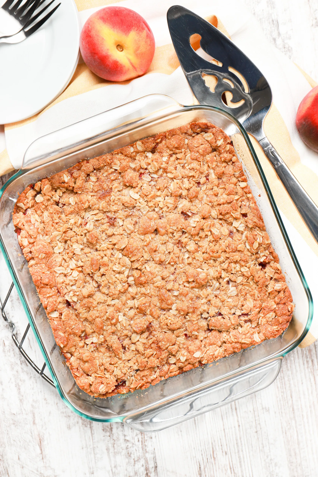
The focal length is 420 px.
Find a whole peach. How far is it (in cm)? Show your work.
Pixel: (117, 44)
Edge pixels: (89, 17), (145, 70)
Size in the image = √((145 - 89)² + (70 - 17)²) = 77 px
Actual size ≈ 6.7 cm
Distance = focal length · actual size / size in the image = 420 · 6.7 / 77 = 36.5 cm
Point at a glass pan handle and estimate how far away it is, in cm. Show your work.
Pixel: (97, 129)
Edge pixels: (23, 160), (171, 99)
Size in the image = √((171 - 23)² + (160 - 99)²) = 160 px
Actual size ≈ 13.9 cm
Distance = focal length · actual size / size in the image = 420 · 13.9 / 160 = 36.5 cm
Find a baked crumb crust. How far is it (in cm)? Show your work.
Pixel: (152, 259)
Edge pixels: (30, 271), (272, 248)
Size in the image = √((272 - 30)² + (271 - 248)²) = 243 px
Actual size ≈ 20.7 cm
Distance = focal length · actual size / size in the image = 420 · 20.7 / 243 = 35.8 cm
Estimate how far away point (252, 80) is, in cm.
38.0
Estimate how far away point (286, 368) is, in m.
0.416
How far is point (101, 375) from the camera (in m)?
0.357
